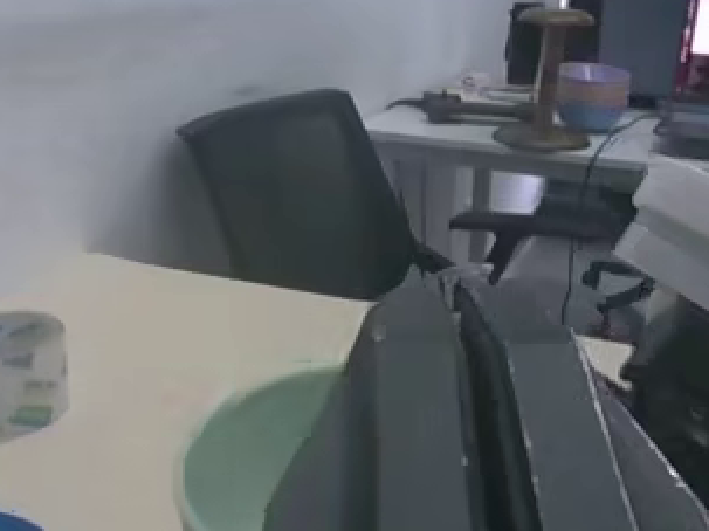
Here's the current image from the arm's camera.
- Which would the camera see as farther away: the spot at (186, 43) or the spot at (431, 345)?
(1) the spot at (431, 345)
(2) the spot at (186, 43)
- 2
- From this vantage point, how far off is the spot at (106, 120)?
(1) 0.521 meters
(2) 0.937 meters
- 2
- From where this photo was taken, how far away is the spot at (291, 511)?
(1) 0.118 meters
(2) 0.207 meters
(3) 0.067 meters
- 3
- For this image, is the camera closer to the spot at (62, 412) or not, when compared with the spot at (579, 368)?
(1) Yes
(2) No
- 2
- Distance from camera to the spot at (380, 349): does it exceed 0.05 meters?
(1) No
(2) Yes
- 2
